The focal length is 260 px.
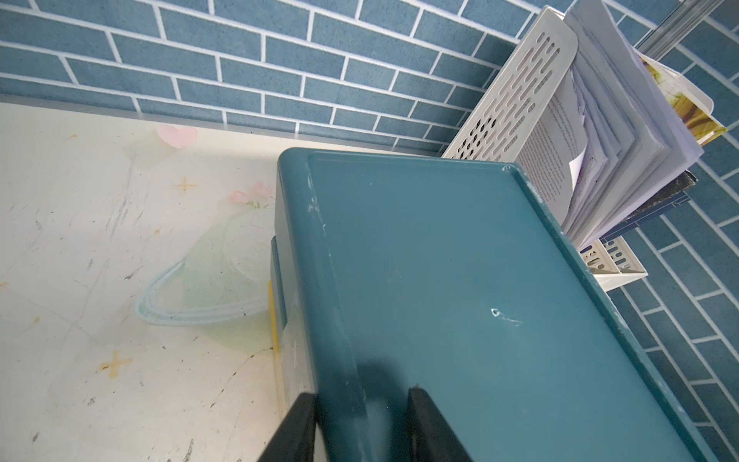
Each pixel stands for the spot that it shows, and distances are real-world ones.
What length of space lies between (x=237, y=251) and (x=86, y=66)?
1.073ft

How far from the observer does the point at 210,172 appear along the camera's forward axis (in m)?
0.385

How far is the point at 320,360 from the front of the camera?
0.089 m

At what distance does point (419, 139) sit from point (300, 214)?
52.5 cm

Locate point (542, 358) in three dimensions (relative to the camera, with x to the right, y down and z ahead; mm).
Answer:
(89, 52, 127)

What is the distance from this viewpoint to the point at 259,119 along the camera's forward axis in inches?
18.35

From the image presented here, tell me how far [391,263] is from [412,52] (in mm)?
429

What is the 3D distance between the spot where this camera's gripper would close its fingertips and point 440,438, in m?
0.034

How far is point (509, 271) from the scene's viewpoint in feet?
0.489

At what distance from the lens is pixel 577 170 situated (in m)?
0.263

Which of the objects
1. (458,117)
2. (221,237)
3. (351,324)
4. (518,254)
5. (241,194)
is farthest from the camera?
(458,117)

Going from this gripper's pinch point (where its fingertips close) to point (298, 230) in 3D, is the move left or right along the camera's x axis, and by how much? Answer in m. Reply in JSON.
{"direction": "left", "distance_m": 0.029}

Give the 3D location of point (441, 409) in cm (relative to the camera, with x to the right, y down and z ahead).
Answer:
(3.0, 5.8, 9.8)

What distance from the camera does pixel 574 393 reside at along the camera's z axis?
0.403ft

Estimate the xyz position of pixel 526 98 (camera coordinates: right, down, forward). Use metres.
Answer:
(0.214, -0.178, 0.336)

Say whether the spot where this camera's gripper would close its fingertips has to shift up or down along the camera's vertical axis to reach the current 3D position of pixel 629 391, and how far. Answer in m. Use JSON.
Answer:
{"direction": "down", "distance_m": 0.020}

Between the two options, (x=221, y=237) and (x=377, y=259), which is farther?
(x=221, y=237)

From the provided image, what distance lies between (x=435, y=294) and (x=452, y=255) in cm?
2.7

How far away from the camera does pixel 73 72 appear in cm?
36.2

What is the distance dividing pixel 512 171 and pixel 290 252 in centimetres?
17.9

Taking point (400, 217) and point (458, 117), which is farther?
point (458, 117)

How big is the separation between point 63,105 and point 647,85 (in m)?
0.678

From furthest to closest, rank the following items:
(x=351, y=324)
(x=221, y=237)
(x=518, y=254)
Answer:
1. (x=221, y=237)
2. (x=518, y=254)
3. (x=351, y=324)

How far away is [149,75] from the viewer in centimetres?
38.2

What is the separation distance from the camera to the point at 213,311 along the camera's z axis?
0.299 metres

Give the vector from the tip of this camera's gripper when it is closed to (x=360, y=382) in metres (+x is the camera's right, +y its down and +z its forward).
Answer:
(-0.001, -0.005, -0.003)

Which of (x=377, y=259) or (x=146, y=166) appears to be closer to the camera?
(x=377, y=259)
